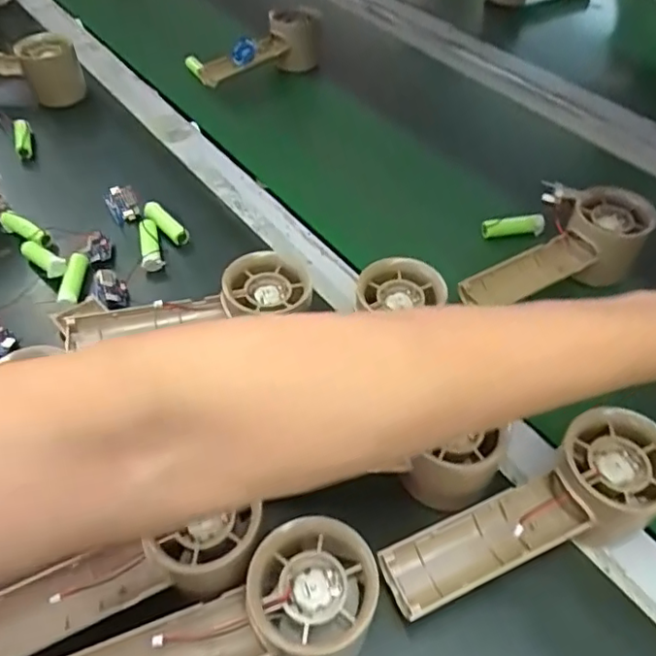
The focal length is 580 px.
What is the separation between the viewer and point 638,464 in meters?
0.300

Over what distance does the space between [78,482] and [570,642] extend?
1.208 feet

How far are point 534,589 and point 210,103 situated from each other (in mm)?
660

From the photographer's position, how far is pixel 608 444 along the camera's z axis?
1.006 ft

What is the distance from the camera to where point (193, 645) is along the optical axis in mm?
262

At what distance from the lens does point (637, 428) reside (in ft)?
0.987

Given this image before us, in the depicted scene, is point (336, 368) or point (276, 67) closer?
point (336, 368)

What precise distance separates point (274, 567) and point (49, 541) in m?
0.117

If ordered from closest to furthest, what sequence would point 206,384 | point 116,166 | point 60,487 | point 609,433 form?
point 60,487, point 206,384, point 609,433, point 116,166

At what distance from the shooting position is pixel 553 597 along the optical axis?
40.2 centimetres

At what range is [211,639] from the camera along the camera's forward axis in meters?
0.261

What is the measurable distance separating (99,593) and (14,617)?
3.8cm

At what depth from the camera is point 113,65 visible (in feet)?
2.396

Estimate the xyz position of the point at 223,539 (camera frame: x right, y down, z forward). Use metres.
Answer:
(-0.049, 0.099, 0.272)

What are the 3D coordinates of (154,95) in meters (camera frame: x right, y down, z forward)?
(-0.194, -0.261, 0.652)

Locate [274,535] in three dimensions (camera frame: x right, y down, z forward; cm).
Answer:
(-2.5, 9.5, 26.7)

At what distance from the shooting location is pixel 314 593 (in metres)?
0.258

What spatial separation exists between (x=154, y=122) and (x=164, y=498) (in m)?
0.530

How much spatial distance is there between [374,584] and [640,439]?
16.0cm

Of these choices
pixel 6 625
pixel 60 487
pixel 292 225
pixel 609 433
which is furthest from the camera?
pixel 292 225

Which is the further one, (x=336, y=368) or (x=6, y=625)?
(x=6, y=625)

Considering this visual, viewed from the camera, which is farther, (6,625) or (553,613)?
(553,613)

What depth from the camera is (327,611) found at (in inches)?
10.01
